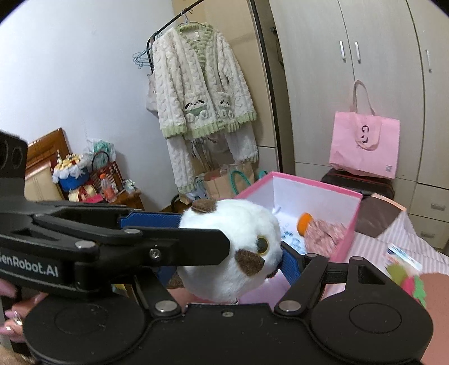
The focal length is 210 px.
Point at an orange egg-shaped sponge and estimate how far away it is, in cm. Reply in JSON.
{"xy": [306, 218], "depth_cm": 39.2}
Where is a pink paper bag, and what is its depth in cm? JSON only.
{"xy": [365, 142], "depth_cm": 73.6}
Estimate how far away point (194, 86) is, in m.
0.950
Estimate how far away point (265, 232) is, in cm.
11.6
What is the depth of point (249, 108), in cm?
112.6
